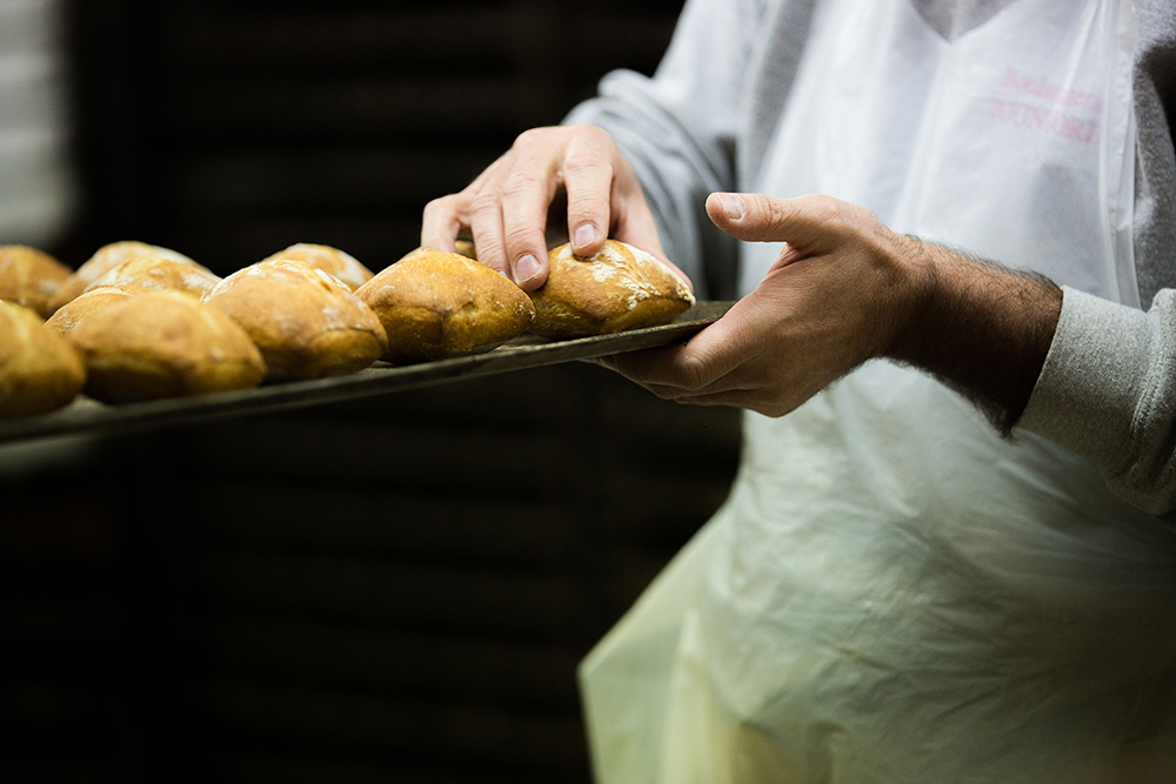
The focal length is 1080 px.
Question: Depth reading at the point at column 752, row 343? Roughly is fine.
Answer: 0.71 m

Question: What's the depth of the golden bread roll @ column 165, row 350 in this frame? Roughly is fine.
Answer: 0.54 m

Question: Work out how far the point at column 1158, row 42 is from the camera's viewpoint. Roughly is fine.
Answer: 0.76 m

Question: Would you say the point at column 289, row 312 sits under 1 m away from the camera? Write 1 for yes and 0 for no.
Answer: 1

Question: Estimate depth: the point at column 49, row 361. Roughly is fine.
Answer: 0.52 m

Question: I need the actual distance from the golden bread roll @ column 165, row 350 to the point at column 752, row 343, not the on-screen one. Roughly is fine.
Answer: 0.36 m

